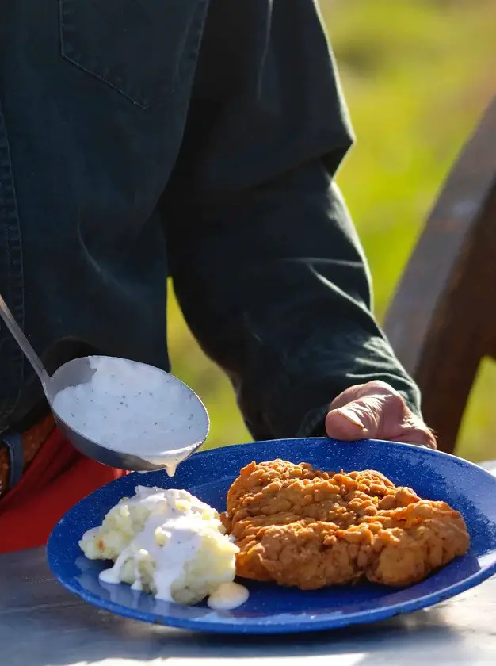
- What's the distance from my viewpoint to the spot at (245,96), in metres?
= 1.215
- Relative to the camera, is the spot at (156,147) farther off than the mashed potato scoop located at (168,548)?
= Yes.
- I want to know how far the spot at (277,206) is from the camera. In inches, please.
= 49.2
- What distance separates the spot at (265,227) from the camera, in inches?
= 49.2
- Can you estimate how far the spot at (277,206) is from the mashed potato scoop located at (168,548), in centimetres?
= 40.5
